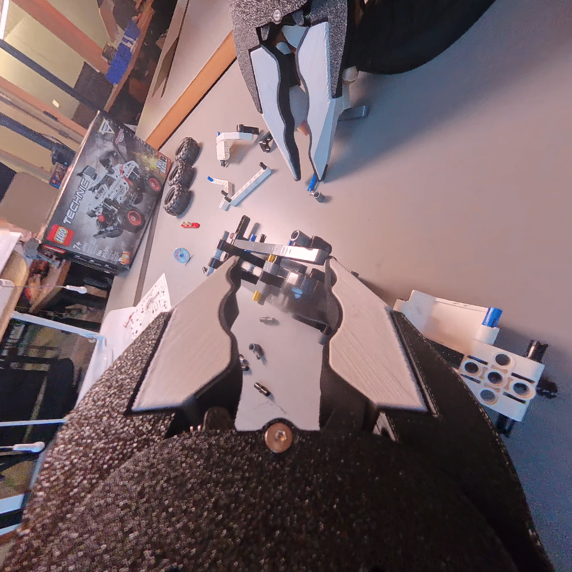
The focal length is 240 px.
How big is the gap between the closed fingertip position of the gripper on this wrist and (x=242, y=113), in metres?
0.366

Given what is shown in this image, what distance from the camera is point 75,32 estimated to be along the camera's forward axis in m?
2.818

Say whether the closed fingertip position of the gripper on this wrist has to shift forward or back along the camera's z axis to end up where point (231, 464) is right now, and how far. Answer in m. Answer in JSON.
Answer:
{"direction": "back", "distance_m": 0.105}

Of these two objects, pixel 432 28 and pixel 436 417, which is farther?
pixel 432 28

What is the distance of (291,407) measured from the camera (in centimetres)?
18.2

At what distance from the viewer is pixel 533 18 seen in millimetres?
156

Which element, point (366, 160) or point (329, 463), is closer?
point (329, 463)

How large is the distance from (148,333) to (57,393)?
201.9 centimetres

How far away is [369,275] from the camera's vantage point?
176 millimetres

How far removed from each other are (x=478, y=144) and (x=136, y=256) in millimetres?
574

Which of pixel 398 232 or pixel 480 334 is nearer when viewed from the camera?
pixel 480 334

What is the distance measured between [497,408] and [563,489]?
4.0 cm

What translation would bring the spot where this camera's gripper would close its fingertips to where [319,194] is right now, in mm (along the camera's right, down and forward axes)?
(31, -70, 68)

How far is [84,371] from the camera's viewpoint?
8.535ft

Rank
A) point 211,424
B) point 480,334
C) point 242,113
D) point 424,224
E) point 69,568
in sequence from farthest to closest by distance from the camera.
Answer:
point 242,113
point 424,224
point 480,334
point 211,424
point 69,568

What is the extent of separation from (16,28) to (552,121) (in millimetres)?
6463

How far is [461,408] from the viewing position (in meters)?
0.062

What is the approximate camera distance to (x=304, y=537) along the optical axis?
0.129 ft

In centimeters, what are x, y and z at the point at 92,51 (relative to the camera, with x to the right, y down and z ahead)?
(-236.0, -286.2, 293.1)

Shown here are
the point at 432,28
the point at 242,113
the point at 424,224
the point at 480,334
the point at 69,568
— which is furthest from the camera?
the point at 242,113

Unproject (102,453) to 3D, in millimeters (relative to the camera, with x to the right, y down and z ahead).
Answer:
(-40, 37, 53)

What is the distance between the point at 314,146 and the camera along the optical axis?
205mm

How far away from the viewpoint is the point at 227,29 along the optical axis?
1.528 ft

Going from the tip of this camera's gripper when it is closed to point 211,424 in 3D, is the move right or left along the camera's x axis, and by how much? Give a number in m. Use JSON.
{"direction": "left", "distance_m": 0.018}

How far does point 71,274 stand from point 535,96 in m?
2.445

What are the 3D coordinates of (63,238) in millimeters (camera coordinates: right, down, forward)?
(-400, -85, 430)

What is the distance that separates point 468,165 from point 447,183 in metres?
0.015
